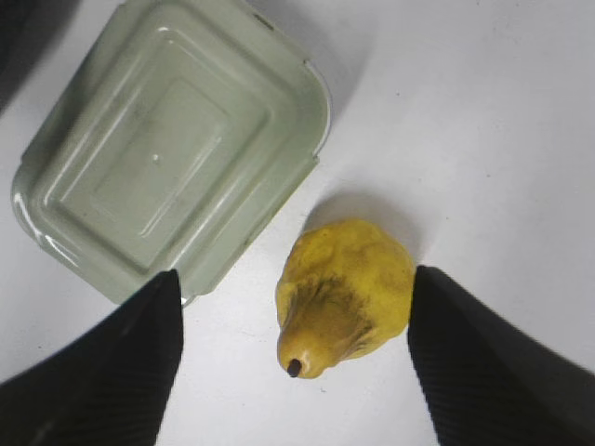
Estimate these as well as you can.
Operator: which one is more distant point column 527, row 402 or point column 312, row 282
Robot: point column 312, row 282
Operator: which one is more distant point column 238, row 397 or point column 146, row 170
Robot: point column 238, row 397
Operator: which one is more distant point column 378, row 25 or the pear seen at column 346, row 295
Robot: point column 378, row 25
Operator: What's the range from the camera to point column 103, row 162, in metres? Just the number.
Robot: 0.214
Operator: From where this photo was taken, how far away is point column 299, row 249, in metres? Just the number.
Robot: 0.228
Operator: What is the direct line distance between point column 238, row 397 and the pear seen at column 346, row 295, in metres? Just the number.
Robot: 0.139
